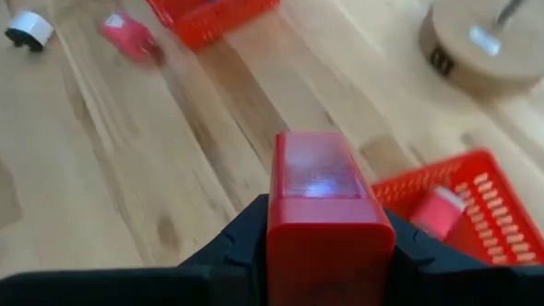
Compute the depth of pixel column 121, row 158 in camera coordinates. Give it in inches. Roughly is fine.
It's about 12 in away.
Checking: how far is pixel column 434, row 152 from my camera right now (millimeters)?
284 mm from the camera.
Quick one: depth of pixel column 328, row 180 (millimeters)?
Somewhere near 81 mm.
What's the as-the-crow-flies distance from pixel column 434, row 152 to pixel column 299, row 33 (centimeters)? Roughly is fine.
Somewhere around 20 cm.
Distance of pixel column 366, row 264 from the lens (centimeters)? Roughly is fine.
The camera is 7 cm from pixel column 366, row 264.
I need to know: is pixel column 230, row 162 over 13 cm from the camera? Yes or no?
Yes.
